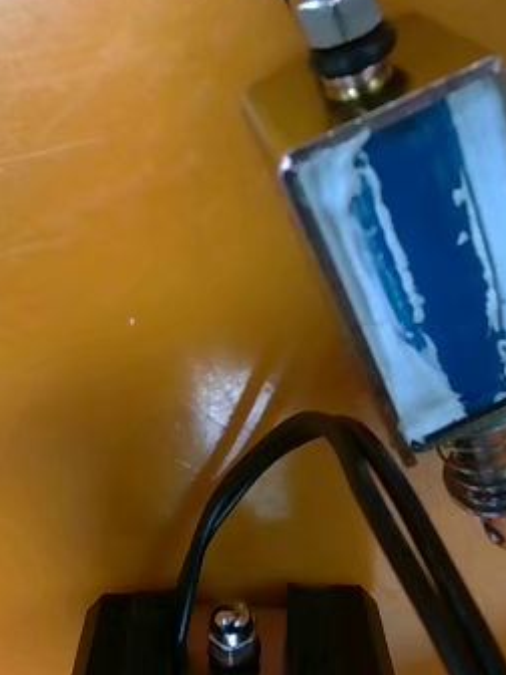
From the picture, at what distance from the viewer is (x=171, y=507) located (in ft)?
0.307

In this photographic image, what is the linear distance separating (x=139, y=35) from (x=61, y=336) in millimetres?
32

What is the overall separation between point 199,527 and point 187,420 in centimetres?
1.5

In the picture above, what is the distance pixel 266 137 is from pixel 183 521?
2.18 inches

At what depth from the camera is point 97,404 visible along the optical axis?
0.276 feet

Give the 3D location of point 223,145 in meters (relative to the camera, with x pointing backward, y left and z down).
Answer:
(-0.065, 0.002, -0.016)

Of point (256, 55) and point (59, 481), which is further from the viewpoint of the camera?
point (59, 481)

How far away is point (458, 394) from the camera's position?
0.205 feet

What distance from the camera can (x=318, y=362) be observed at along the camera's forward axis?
0.260 ft

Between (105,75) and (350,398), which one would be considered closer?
(105,75)

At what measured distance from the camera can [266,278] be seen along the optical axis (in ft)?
0.240

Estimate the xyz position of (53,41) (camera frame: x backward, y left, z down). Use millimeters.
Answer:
(-60, 16, -24)

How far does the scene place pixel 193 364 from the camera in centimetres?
8.0

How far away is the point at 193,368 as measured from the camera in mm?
80

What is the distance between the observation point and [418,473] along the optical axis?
0.290 ft

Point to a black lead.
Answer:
(412, 583)

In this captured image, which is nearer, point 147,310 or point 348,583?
point 147,310

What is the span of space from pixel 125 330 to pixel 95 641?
0.038 m
